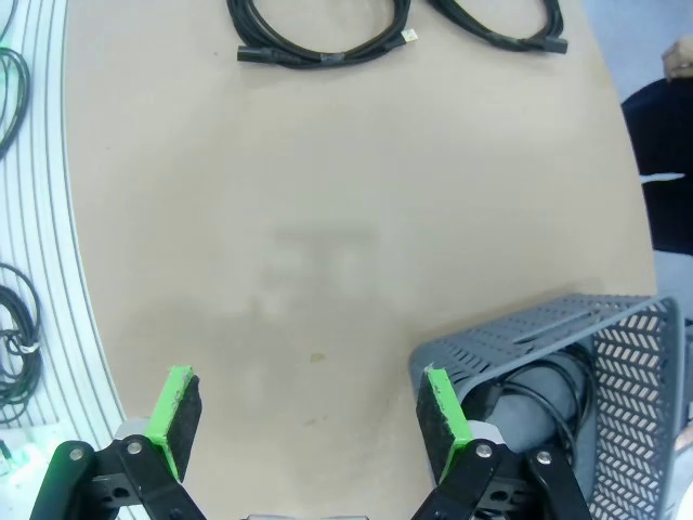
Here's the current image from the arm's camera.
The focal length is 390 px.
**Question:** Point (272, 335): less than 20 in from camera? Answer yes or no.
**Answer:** yes

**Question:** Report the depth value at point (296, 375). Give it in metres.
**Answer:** approximately 0.326 m

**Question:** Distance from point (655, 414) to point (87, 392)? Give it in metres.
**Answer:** approximately 0.662 m

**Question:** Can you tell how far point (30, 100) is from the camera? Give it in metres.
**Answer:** approximately 0.413 m

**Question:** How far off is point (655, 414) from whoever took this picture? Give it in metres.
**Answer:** approximately 0.269 m

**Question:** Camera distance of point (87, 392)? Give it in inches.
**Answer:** approximately 17.2 in

